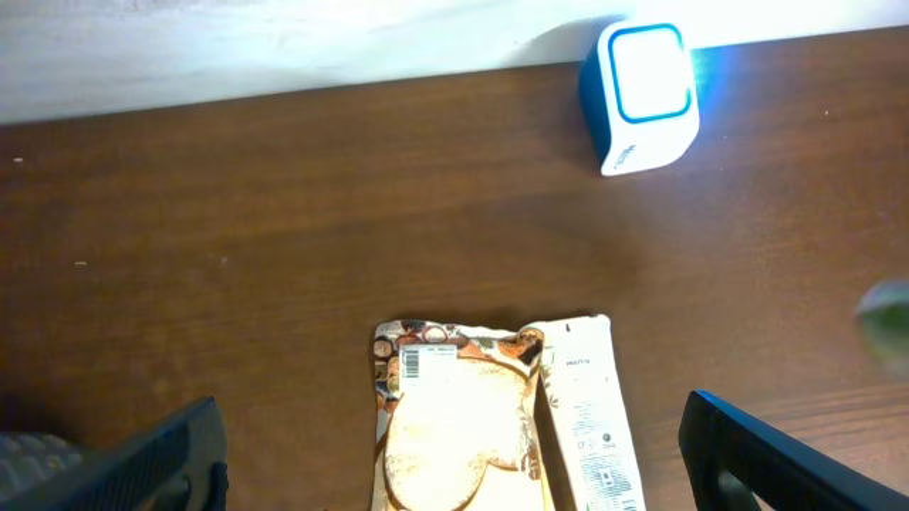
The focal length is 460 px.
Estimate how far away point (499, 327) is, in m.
0.43
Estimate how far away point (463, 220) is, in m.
0.45
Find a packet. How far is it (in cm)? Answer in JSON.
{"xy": [459, 460], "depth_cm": 37.2}
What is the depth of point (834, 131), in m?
0.51
